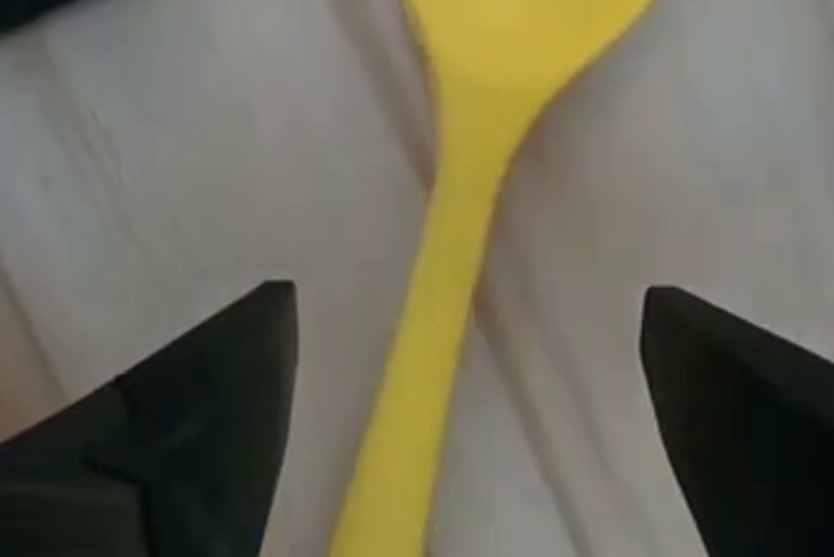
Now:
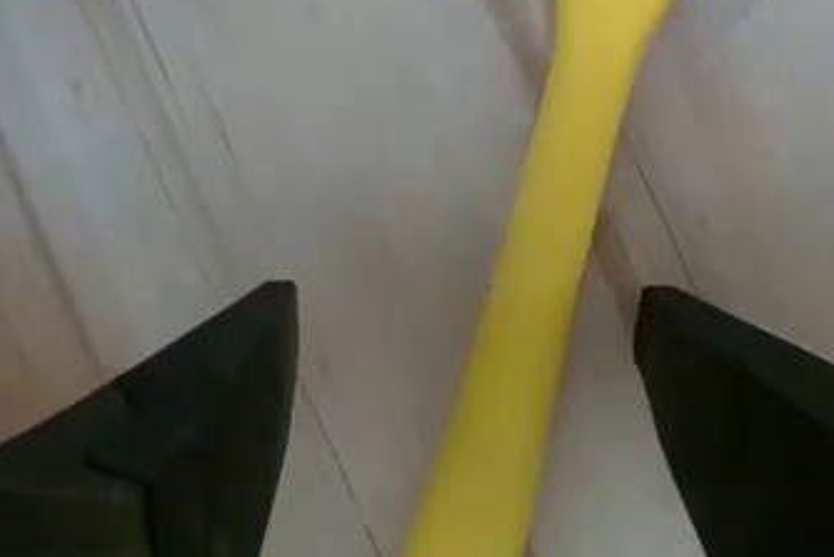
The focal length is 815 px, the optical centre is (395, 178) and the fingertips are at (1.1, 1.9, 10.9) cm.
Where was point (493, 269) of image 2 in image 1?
[394, 333]
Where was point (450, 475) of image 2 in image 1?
[363, 500]
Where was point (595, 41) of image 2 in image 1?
[471, 156]
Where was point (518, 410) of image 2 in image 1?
[415, 448]
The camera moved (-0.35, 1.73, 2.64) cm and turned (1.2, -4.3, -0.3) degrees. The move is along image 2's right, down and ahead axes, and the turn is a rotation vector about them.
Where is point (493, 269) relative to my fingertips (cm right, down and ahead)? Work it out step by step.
In image 1: (394, 333)
Lens distortion: small
With the camera's turn undone = (394, 333) rotated by (-1.2, 4.3, 0.3) degrees = (455, 351)
Shift in y = 351 − 269 = 82 px
Pixels from centre = 351 − 178 = 173 px
Depth = (focal length × move down − pixels from centre × move ahead) / shift = (815 × 1.73 − 173 × 2.64) / 82 = (1409.95 − 456.72) / 82 = 953.23 / 82 = 11.6 cm
Right of the camera = (x − centre x) × depth / focal length = (493 − 395) × 11.6 / 815 = 1.4 cm
Down from the camera = (y − centre y) × depth / focal length = (269 − 178) × 11.6 / 815 = 1.3 cm
From the fingertips = (right, down, depth) − fingertips = (1.4, 1.3, 11.6) − (1.1, 1.9, 10.9) = (0.3, -0.6, 0.7) cm
Between the fingers? maybe
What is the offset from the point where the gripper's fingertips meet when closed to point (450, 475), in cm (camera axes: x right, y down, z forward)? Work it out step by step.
In image 1: (363, 500)
Lens distortion: small
With the camera's turn undone = (363, 500) rotated by (-1.2, 4.3, 0.3) degrees = (422, 520)
Shift in y = 520 − 475 = 45 px
Pixels from centre = 520 − 178 = 342 px
Depth = (focal length × move down − pixels from centre × move ahead) / shift = (815 × 1.73 − 342 × 2.64) / 45 = (1409.95 − 902.88) / 45 = 507.07 / 45 = 11.3 cm
Right of the camera = (x − centre x) × depth / focal length = (450 − 395) × 11.3 / 815 = 0.8 cm
Down from the camera = (y − centre y) × depth / focal length = (475 − 178) × 11.3 / 815 = 4.1 cm
From the fingertips = (right, down, depth) − fingertips = (0.8, 4.1, 11.3) − (1.1, 1.9, 10.9) = (-0.3, 2.2, 0.4) cm
Between the fingers? no
